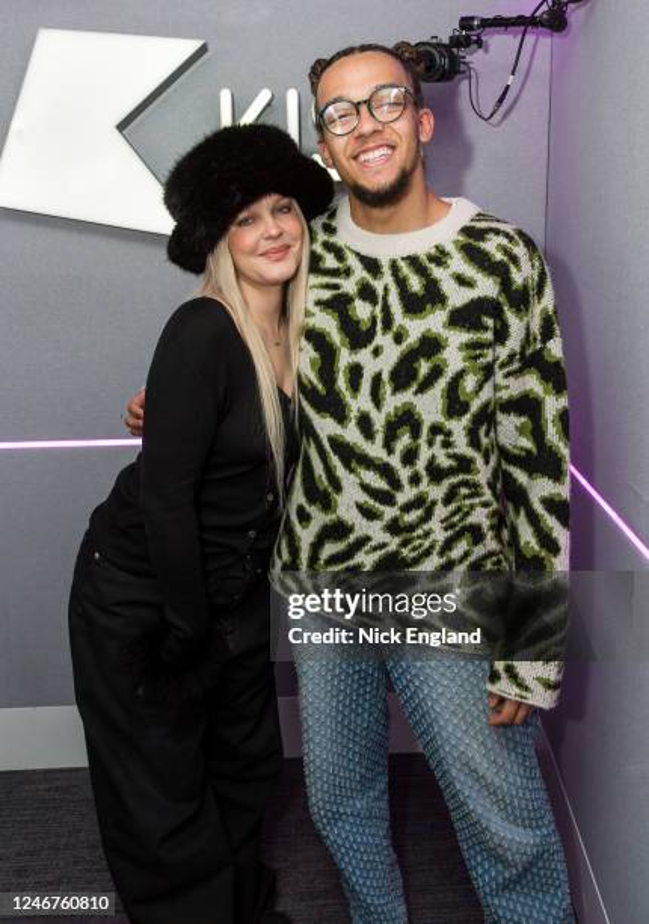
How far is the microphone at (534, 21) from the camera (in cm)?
210.0
